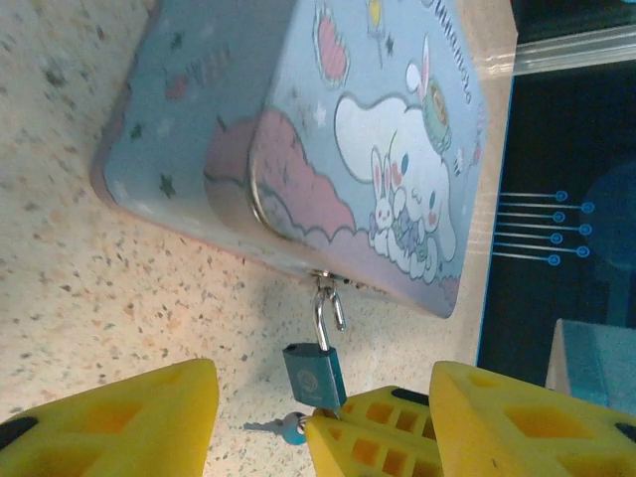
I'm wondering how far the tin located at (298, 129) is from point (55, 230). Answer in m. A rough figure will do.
0.08
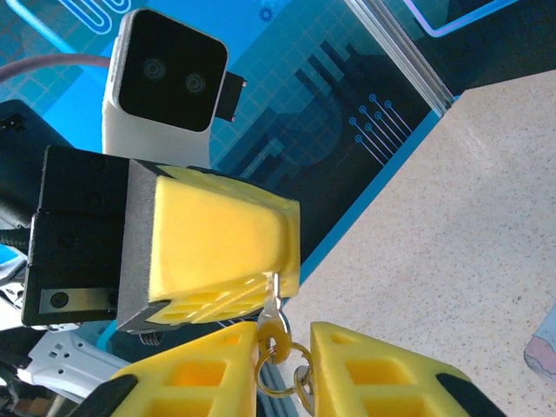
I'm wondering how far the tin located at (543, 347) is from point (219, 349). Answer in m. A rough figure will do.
0.29
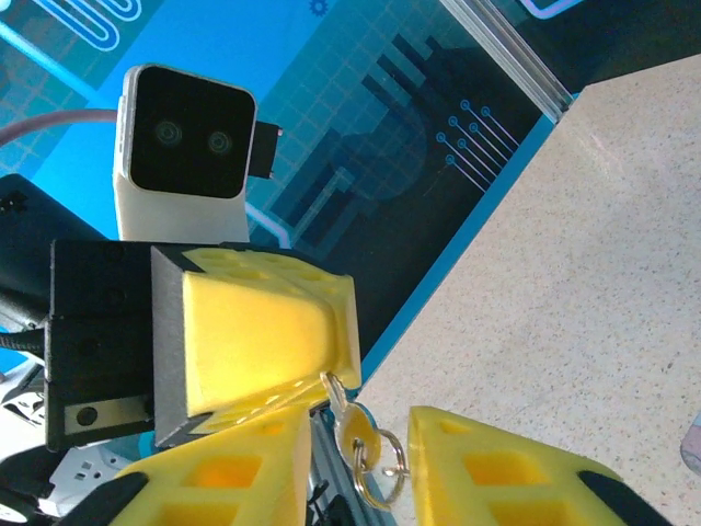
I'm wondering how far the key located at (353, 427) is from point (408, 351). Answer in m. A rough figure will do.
0.62
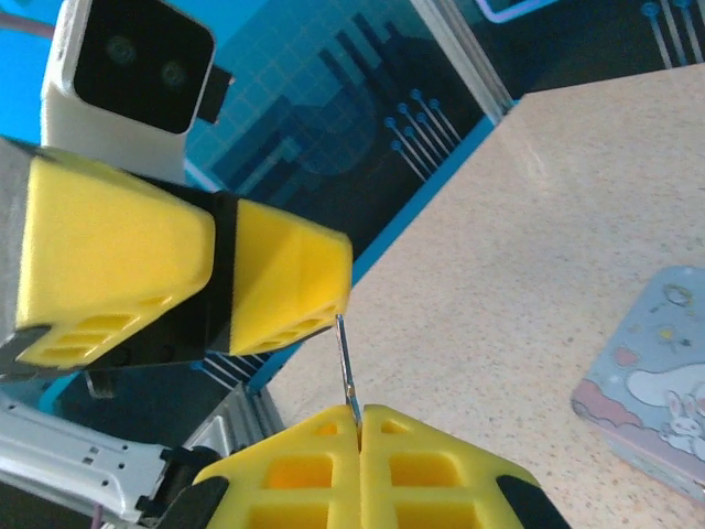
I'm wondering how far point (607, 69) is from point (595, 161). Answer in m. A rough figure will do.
0.20
